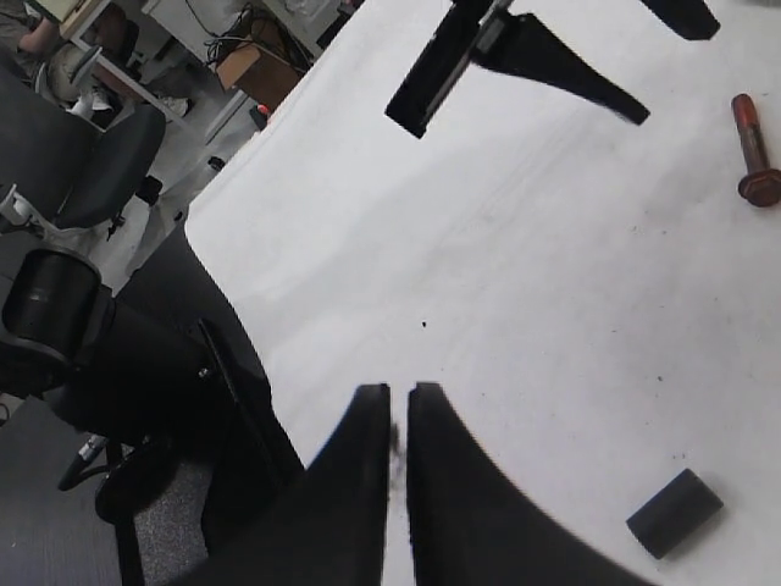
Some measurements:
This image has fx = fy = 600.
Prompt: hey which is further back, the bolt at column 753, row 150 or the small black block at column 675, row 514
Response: bolt

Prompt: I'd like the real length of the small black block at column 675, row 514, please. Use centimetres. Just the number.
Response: 3.4

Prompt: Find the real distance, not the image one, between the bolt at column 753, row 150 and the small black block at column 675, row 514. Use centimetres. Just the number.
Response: 17.6

